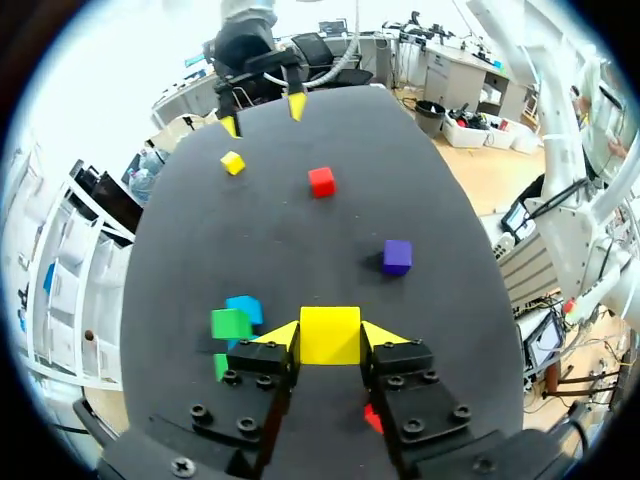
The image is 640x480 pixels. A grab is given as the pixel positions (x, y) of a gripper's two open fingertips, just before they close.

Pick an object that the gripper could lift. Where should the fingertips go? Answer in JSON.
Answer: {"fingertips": [[306, 190], [340, 183]]}

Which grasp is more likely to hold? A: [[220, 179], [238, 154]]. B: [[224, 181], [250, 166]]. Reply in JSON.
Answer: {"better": "A", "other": "slips"}

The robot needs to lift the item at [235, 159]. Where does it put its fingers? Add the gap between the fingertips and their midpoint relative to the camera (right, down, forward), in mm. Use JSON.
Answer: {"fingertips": [[222, 174], [247, 159]], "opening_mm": 58, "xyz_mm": [-187, -154, 366]}

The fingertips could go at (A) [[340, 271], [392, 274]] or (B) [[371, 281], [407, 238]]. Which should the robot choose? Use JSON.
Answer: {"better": "B", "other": "finger_hits_object"}

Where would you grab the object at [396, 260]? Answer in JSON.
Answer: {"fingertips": [[372, 260], [415, 262]]}

